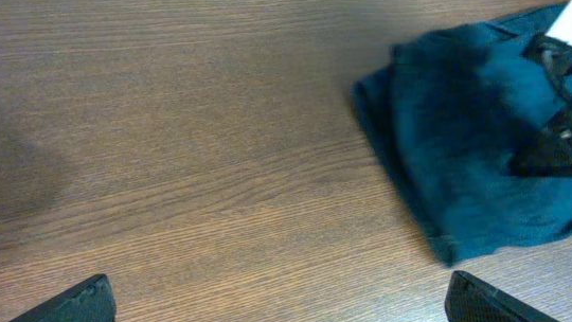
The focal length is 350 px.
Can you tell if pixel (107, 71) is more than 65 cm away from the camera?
no
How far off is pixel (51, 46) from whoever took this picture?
31 cm
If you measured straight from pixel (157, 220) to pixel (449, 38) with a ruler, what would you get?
37 cm
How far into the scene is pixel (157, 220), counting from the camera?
27 cm
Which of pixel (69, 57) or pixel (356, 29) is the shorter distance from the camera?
pixel (69, 57)
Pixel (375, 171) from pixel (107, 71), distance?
26 cm
